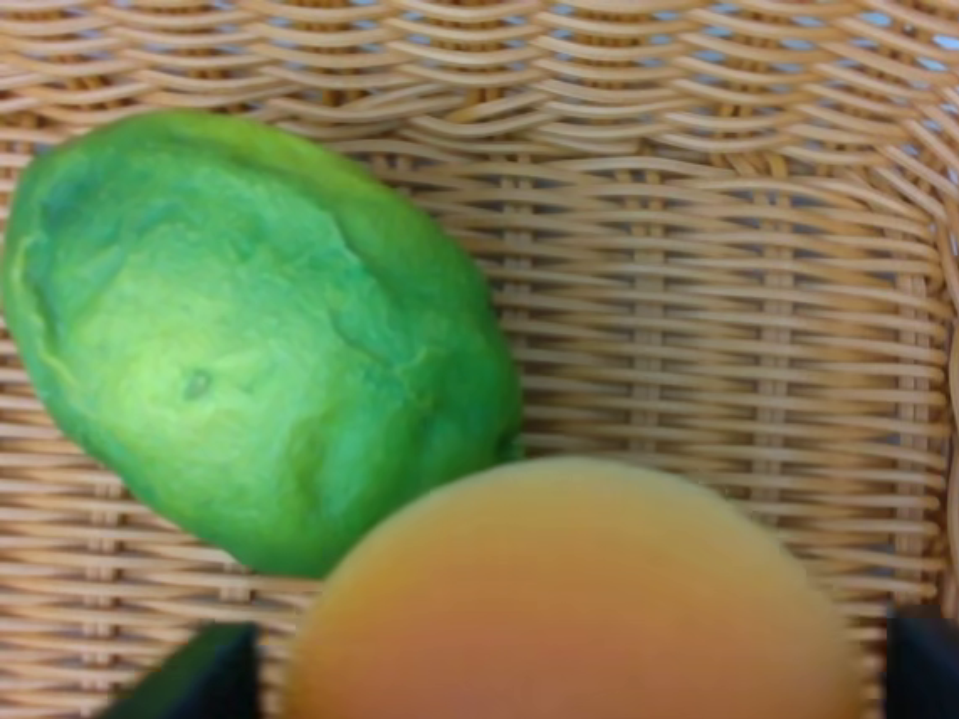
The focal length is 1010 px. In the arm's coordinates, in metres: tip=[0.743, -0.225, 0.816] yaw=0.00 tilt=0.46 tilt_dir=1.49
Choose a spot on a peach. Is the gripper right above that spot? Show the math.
Peach: at (571, 657)
Going straight down, the gripper lands at: (574, 669)
Gap right in the image ≈ -0.003 m
Gap up in the image ≈ 0.006 m
Image right, in the arm's axes = (cos(yaw), sin(yaw)) = (cos(0.00), sin(0.00)) = (1.000, 0.000)
Image up, in the arm's axes = (-sin(yaw), cos(yaw)) = (0.000, 1.000)
Move = gap right × image right + gap up × image up = -0.003 × (1.000, 0.000) + 0.006 × (0.000, 1.000) = (-0.003, 0.006) m
Target = tip + move = (0.743, -0.225) + (-0.003, 0.006) = (0.740, -0.219) m
Distance to move = √((-0.003)² + 0.006²) = 0.007 m
Lined up (within 0.02 m)? 0.007 < 0.02, so yes
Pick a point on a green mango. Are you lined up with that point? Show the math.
Green mango: at (254, 336)
Going straight down, the gripper lands at: (574, 669)
Gap right in the image ≈ -0.040 m
Gap up in the image ≈ 0.041 m
Image right, in the arm's axes = (cos(yaw), sin(yaw)) = (cos(0.00), sin(0.00)) = (1.000, 0.000)
Image up, in the arm's axes = (-sin(yaw), cos(yaw)) = (0.000, 1.000)
Move = gap right × image right + gap up × image up = -0.040 × (1.000, 0.000) + 0.041 × (0.000, 1.000) = (-0.040, 0.041) m
Target = tip + move = (0.743, -0.225) + (-0.040, 0.041) = (0.703, -0.184) m
Distance to move = √((-0.040)² + 0.041²) = 0.057 m
Lined up (within 0.02 m)? 0.057 ≥ 0.02, so no
